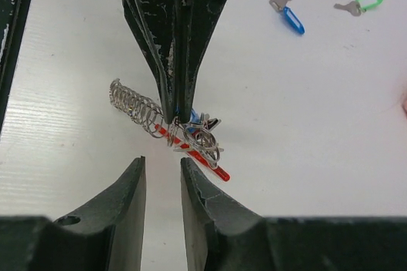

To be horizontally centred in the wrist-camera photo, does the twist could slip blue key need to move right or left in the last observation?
left
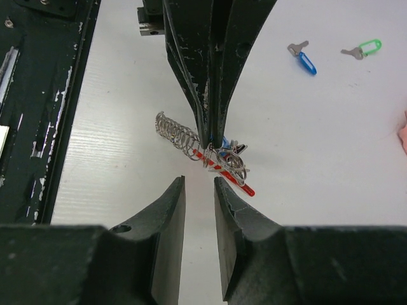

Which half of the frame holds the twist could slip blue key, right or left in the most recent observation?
right
